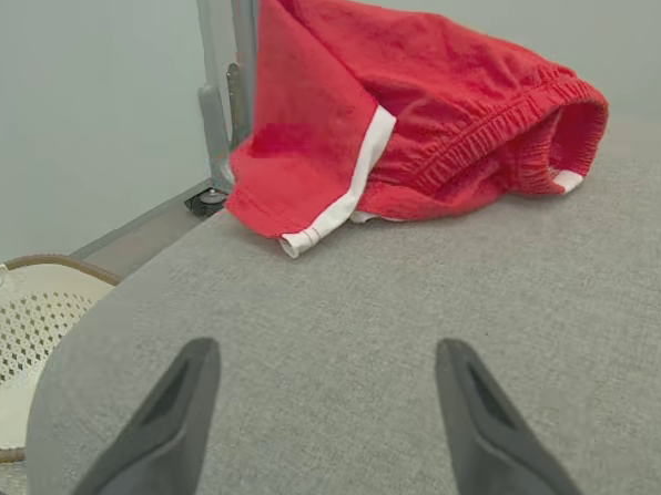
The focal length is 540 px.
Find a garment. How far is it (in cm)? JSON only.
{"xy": [421, 119], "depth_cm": 29.0}
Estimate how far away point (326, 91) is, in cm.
30.0
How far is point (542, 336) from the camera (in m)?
0.239
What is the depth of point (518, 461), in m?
0.077
